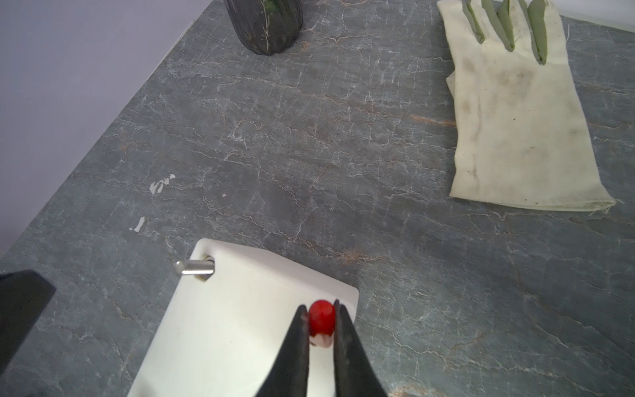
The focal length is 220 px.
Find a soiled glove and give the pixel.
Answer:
(508,120)

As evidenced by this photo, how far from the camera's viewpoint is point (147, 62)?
0.379 metres

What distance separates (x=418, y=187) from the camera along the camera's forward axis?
23.8 centimetres

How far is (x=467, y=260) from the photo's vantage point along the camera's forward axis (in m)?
0.210

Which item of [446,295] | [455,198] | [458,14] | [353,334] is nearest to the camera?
[353,334]

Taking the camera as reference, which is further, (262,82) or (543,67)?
(262,82)

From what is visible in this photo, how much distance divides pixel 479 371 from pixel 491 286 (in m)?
0.066

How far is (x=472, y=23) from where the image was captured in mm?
260

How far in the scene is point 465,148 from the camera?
22.2 cm

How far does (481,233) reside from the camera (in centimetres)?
21.4

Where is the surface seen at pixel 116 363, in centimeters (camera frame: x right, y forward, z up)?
(-22.0, 24.2, -17.3)

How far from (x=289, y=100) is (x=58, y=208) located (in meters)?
0.362

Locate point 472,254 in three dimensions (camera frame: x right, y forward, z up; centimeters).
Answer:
(14.5, 21.1, -5.4)

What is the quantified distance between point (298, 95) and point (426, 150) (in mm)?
175

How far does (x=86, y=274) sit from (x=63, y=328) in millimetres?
57

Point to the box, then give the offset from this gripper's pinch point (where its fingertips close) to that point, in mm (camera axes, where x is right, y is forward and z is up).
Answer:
[223, 327], offset (-55, 31, -20)

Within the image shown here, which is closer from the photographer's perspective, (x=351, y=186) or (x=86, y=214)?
(x=351, y=186)

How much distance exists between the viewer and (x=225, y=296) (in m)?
0.131

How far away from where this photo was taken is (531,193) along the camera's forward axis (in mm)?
209
